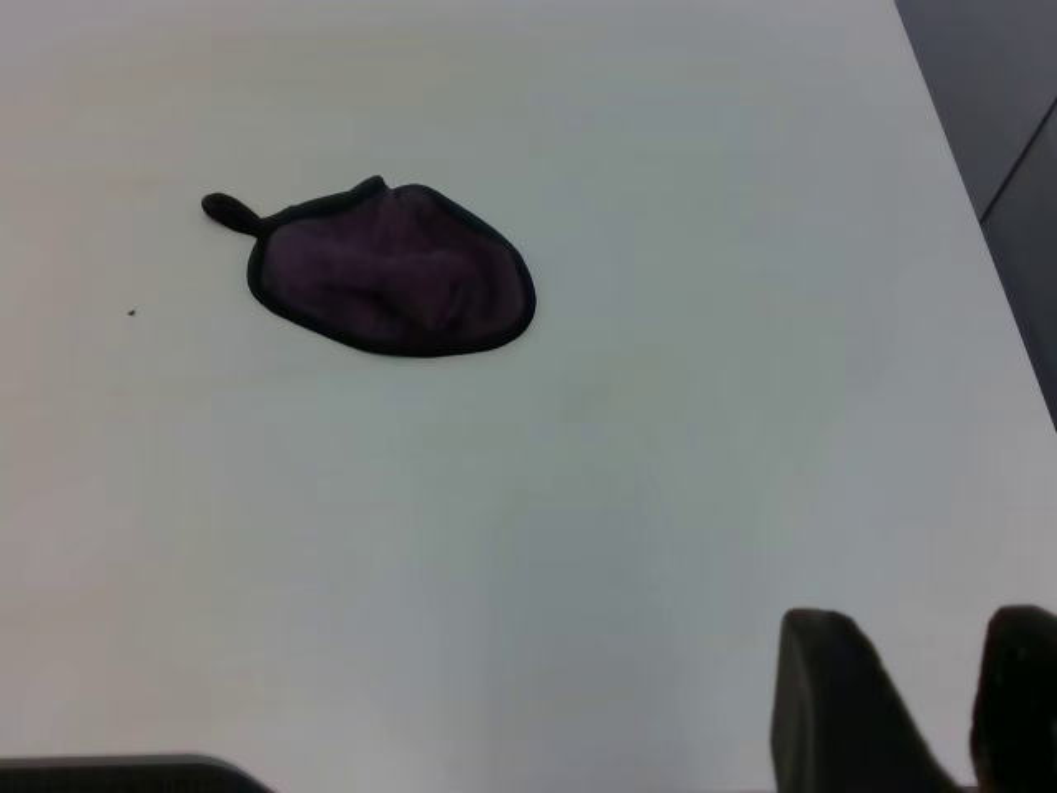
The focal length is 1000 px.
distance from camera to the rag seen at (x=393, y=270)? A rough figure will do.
around 57 centimetres
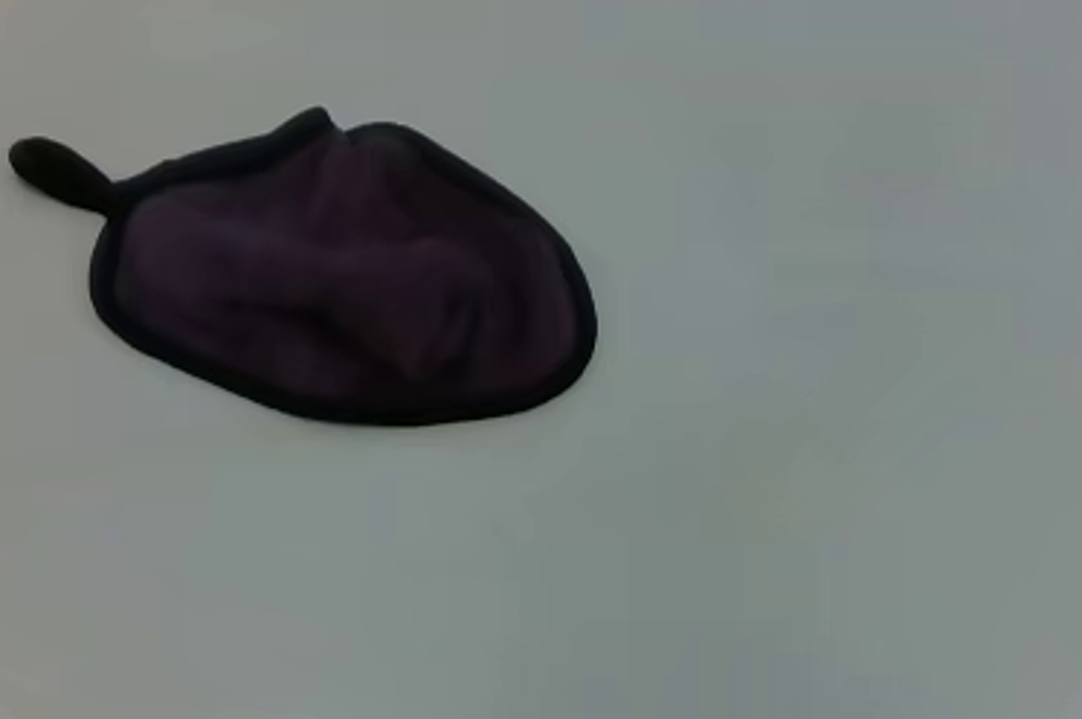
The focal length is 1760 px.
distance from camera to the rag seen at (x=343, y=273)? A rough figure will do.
around 57 centimetres
